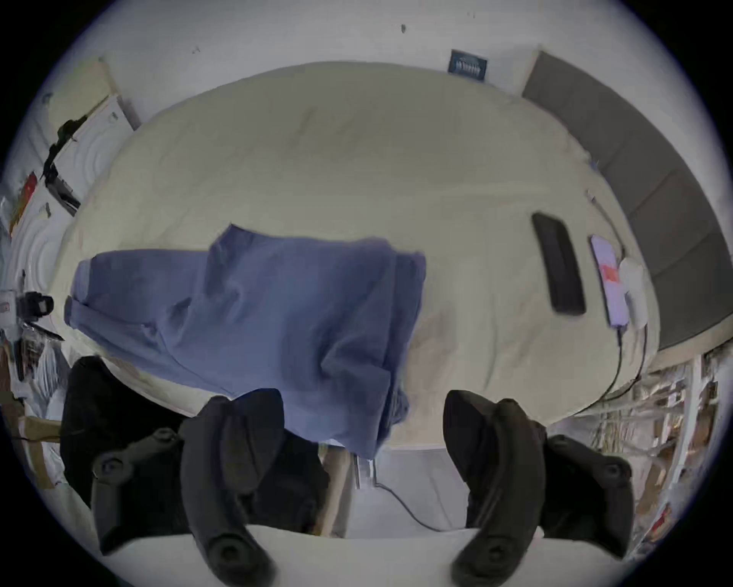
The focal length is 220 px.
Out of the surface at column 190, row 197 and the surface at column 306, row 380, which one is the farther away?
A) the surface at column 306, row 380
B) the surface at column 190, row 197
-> B
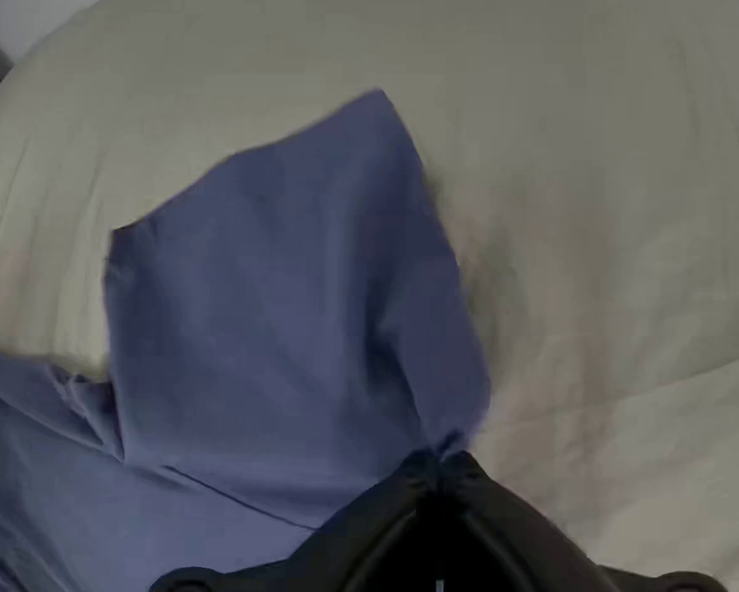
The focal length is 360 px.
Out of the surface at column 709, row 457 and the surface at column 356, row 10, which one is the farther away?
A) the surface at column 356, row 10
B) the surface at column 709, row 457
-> A
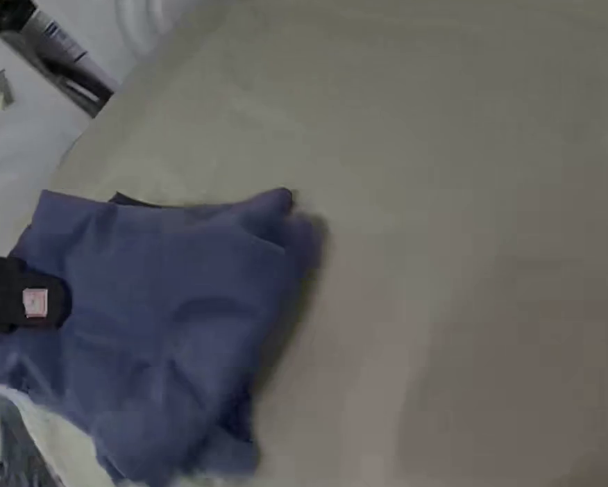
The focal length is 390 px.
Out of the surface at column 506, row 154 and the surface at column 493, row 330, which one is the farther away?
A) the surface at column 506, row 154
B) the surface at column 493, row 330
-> A
